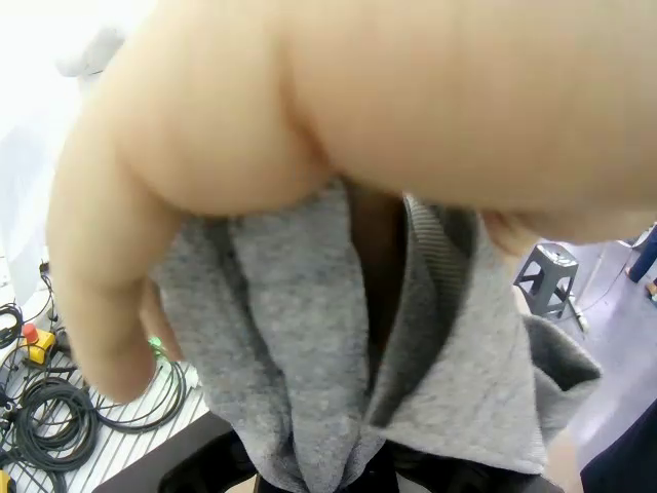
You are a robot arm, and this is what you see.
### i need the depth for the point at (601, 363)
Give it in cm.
Roughly 176.7 cm from the viewpoint.

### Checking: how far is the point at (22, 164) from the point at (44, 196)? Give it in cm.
19.2 cm

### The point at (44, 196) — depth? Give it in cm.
79.6 cm.

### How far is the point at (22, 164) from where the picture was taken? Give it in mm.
Estimated at 625 mm.

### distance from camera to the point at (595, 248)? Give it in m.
It's about 3.033 m away.

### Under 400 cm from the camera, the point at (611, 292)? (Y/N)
Y

